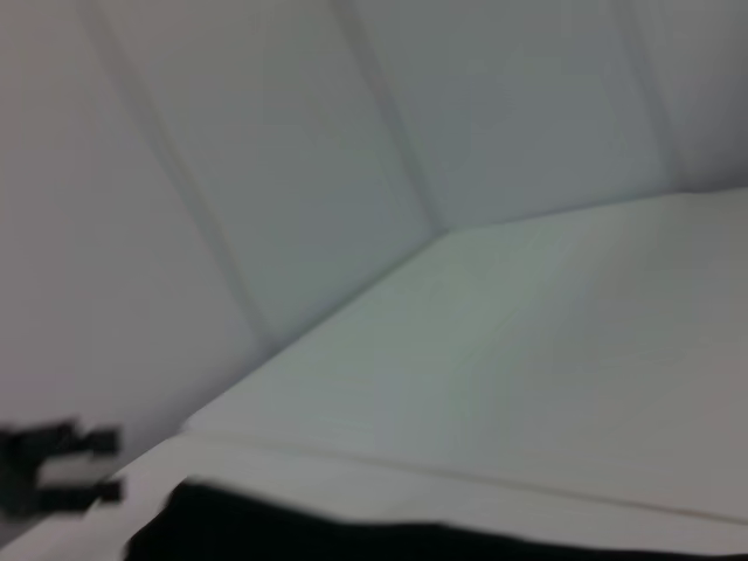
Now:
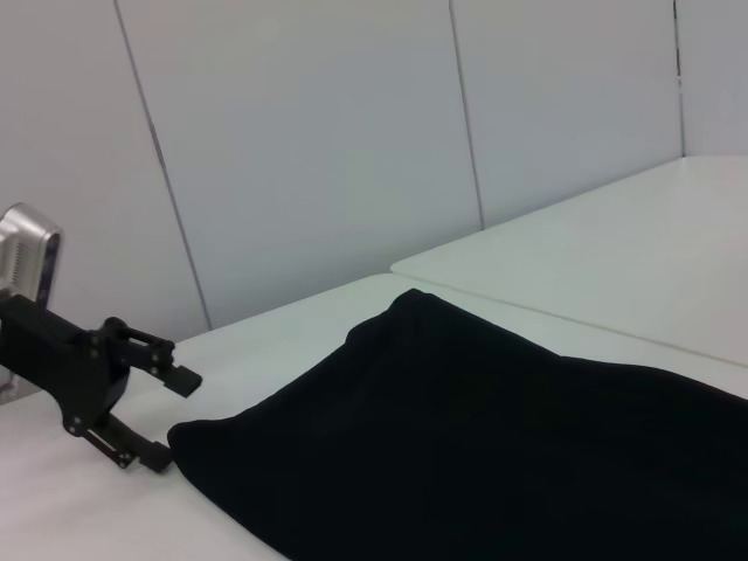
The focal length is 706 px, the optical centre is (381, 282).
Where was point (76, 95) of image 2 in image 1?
out of view
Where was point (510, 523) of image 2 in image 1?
out of view
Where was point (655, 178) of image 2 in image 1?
[420, 265]
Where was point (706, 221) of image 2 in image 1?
[465, 310]
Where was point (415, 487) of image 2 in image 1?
out of view
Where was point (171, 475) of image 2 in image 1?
out of view
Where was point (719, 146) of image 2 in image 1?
[468, 222]
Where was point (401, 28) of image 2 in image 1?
[126, 185]
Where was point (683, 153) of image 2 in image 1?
[441, 233]
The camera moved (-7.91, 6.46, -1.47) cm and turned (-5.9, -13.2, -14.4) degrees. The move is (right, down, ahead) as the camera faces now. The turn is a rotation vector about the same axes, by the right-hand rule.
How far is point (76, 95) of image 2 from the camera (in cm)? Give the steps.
Match in image 1: out of view, so can't triangulate
Estimated depth ≈ 73.0 cm
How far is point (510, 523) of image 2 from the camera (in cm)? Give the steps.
Match in image 1: out of view, so can't triangulate
Estimated depth ≈ 36.3 cm
